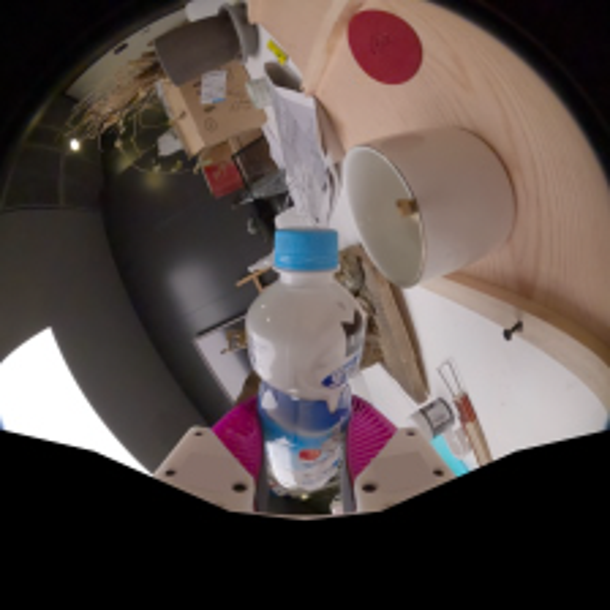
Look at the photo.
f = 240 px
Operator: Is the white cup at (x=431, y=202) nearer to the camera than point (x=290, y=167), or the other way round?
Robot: the white cup at (x=431, y=202)
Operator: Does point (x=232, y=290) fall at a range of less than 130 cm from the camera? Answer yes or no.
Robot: no
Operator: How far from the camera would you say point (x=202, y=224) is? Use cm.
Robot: 219.1 cm
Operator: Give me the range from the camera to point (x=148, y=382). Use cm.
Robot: 202.4 cm
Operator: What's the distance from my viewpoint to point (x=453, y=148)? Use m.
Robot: 0.080 m
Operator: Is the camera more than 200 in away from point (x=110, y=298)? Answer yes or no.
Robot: no
